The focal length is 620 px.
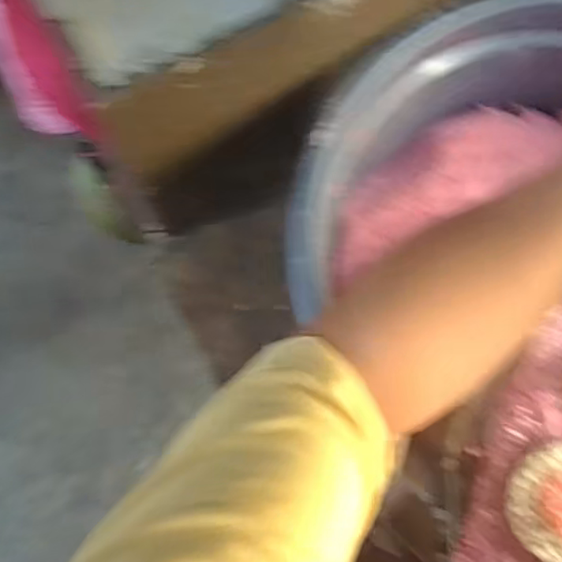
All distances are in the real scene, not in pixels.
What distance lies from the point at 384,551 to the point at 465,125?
386mm

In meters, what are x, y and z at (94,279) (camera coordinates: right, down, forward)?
(-0.405, 0.001, 1.368)

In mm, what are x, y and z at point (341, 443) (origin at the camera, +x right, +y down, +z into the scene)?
(24, 64, 235)

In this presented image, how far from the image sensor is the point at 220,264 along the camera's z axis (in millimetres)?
586

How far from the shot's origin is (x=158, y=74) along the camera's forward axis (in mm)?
385

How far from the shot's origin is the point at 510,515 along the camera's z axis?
360 millimetres

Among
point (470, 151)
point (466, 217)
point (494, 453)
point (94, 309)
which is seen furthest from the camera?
point (94, 309)

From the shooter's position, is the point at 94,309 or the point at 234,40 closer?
the point at 234,40

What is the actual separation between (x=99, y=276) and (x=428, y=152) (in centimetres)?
96.6

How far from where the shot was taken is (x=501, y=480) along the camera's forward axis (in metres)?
0.368

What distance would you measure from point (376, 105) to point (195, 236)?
20.4cm

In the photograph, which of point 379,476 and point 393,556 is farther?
point 393,556

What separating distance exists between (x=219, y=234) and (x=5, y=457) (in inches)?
38.18

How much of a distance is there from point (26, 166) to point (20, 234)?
16.3cm

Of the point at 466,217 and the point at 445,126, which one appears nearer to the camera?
the point at 466,217

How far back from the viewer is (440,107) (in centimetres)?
58.6

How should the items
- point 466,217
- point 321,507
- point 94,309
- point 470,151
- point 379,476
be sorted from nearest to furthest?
1. point 321,507
2. point 379,476
3. point 466,217
4. point 470,151
5. point 94,309

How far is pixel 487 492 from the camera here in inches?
14.47

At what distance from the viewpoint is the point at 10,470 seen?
4.253ft

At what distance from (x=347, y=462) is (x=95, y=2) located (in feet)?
1.035

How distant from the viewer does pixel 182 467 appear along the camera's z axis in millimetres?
232

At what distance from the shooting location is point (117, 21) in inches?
15.24

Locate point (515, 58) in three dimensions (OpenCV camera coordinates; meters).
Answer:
(0.212, -0.199, 0.558)
